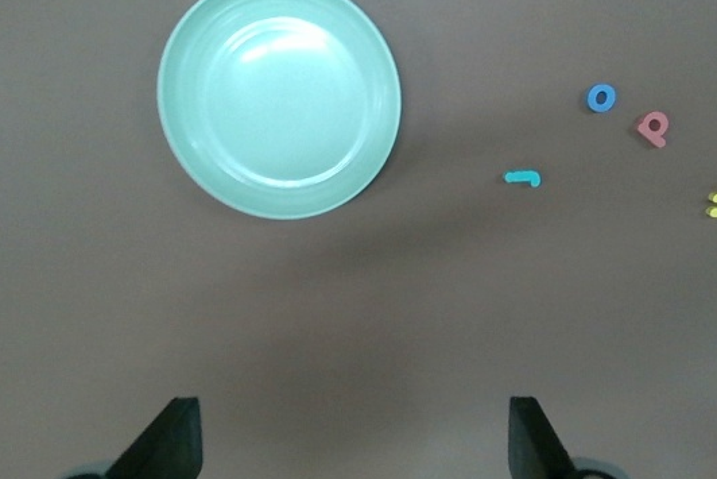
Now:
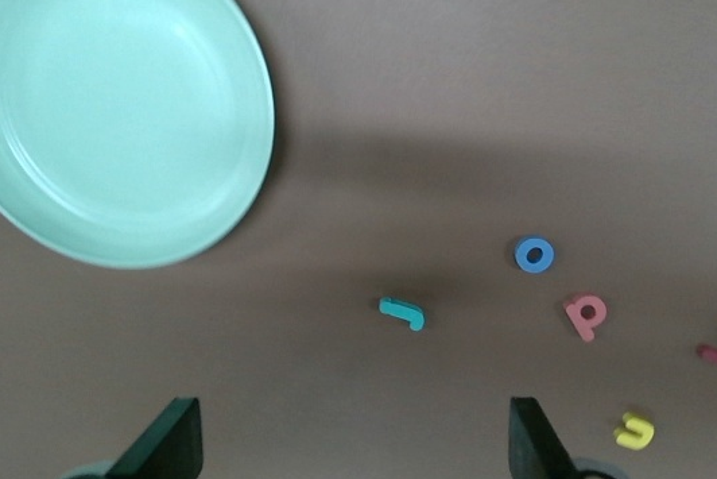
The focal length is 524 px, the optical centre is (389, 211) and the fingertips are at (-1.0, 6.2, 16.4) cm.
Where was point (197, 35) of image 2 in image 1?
[323, 33]
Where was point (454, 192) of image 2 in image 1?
[529, 74]
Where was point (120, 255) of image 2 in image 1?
[315, 208]
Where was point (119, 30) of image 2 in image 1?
[268, 50]
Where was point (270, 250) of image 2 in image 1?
[414, 167]
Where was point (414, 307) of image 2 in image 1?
[529, 169]
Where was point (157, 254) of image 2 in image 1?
[339, 198]
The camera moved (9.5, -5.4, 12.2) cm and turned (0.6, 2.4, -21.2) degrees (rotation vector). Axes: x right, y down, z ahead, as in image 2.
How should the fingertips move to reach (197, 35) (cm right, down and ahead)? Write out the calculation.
Same point in image 1: (323, 33)
Lens distortion: small
Corrected for the turn = (323, 33) rotated by (-0.6, -2.4, 21.2) degrees = (369, 23)
Parallax in x = 369 - 197 = 172 px
Pixels from centre = 369 - 389 = -20 px
Depth = (focal length * move right - pixels from centre * move ahead) / parallax = (524 * 9.5 - (-20) * 12.2) / 172 = (4978 - (-244)) / 172 = 5222 / 172 = 30.4 cm
Right of the camera = (x - centre x) * depth / focal length = (197 - 389) * 30.4 / 524 = -11.1 cm
Down from the camera = (y - centre y) * depth / focal length = (35 - 211) * 30.4 / 524 = -10.2 cm
Offset = (right, down, depth) - fingertips = (-11.1, -10.2, 30.4) - (-1.0, 6.2, 16.4) = (-10.1, -16.4, 14.0) cm
Would closing now pinch that exact spot? no
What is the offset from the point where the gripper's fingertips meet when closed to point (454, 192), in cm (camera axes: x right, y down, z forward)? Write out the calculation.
Same point in image 1: (529, 74)
Lens distortion: small
Corrected for the turn = (529, 74) rotated by (-0.6, -2.4, 21.2) degrees = (544, 136)
Parallax in x = 544 - 454 = 90 px
Pixels from centre = 544 - 389 = 155 px
Depth = (focal length * move right - pixels from centre * move ahead) / parallax = (524 * 9.5 - 155 * 12.2) / 90 = (4978 - 1891) / 90 = 3087 / 90 = 34.3 cm
Right of the camera = (x - centre x) * depth / focal length = (454 - 389) * 34.3 / 524 = 4.3 cm
Down from the camera = (y - centre y) * depth / focal length = (192 - 211) * 34.3 / 524 = -1.2 cm
Offset = (right, down, depth) - fingertips = (4.3, -1.2, 34.3) - (-1.0, 6.2, 16.4) = (5.3, -7.4, 17.9) cm
Would closing now pinch that exact spot? no
